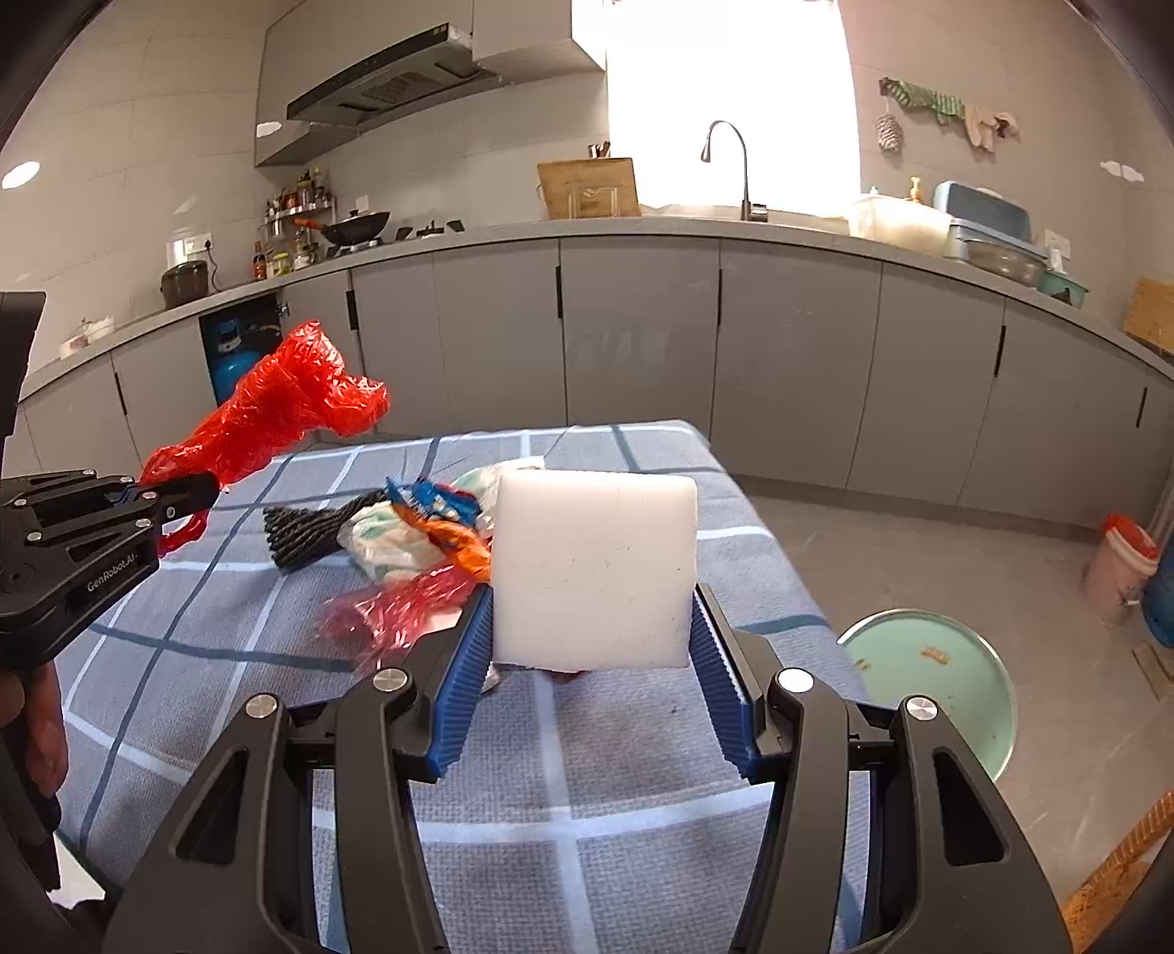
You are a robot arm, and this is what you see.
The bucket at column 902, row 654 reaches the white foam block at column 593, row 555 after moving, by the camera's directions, 33.6 cm left, 16.5 cm up and 25.7 cm back.
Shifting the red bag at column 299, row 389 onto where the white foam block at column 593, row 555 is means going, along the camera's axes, 11.9 cm right, 5.7 cm down and 3.9 cm back.
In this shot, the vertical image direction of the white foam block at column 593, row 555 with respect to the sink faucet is down.
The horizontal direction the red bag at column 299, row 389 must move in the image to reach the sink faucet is right.
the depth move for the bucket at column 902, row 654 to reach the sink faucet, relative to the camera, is farther
